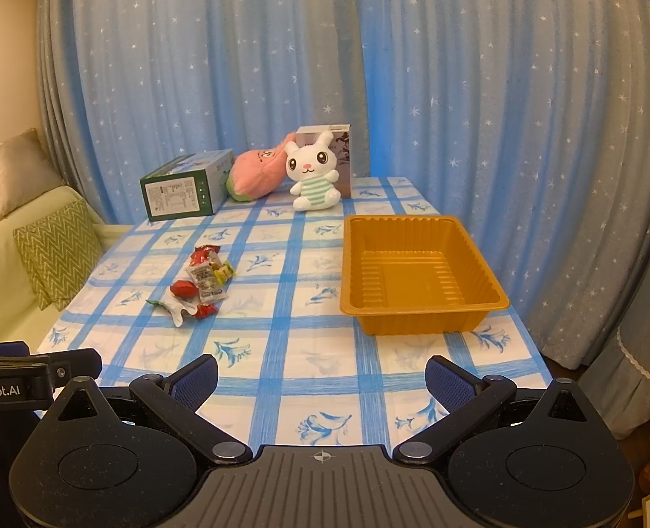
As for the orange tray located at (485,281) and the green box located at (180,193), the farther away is the green box.
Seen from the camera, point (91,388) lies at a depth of 2.6 in.
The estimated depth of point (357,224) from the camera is 23.1 in.
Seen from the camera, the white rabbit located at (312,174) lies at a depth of 29.0 in.
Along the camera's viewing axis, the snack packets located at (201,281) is 20.0 in out.
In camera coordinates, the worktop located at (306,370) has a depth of 14.9 in.
